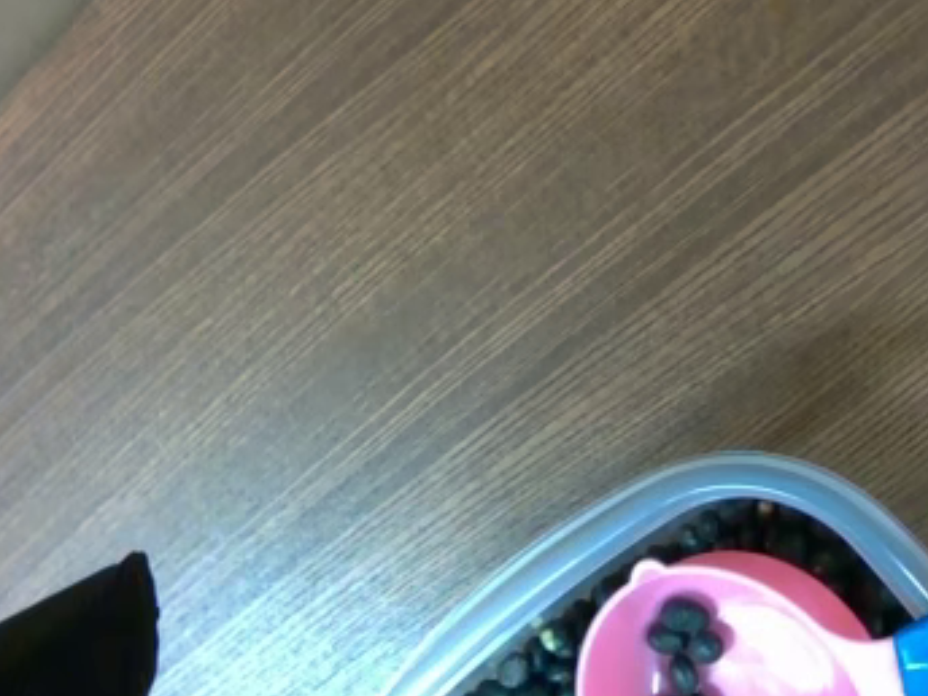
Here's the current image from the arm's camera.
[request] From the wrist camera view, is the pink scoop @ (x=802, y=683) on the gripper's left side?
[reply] no
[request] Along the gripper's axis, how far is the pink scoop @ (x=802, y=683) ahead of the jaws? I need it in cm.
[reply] Looking down the gripper's axis, the fingertips are behind the pink scoop @ (x=802, y=683) by 7.1 centimetres.
